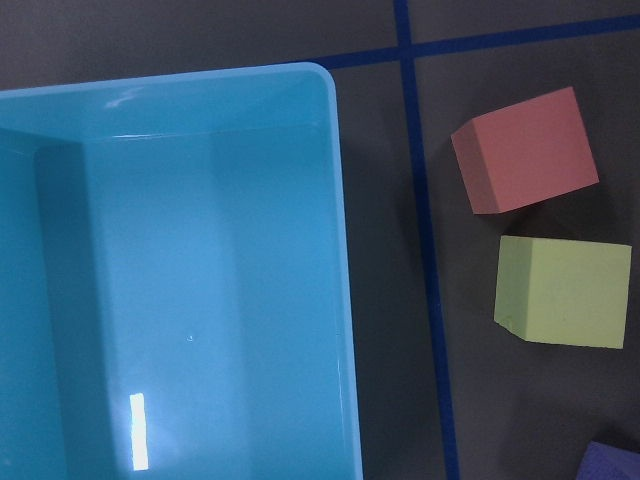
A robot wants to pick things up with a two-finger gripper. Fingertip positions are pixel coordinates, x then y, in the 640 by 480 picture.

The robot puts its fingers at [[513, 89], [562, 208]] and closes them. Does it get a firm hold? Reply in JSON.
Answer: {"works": true}

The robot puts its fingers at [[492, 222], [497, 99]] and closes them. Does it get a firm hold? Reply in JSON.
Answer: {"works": true}

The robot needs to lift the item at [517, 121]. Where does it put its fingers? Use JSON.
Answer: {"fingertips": [[514, 220], [519, 91]]}

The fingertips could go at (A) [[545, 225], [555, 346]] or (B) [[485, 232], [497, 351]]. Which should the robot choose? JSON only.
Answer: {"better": "A", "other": "slips"}

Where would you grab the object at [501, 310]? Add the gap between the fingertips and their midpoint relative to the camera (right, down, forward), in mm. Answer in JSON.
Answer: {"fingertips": [[556, 348], [559, 223]], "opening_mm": 88, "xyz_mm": [165, 31, 323]}

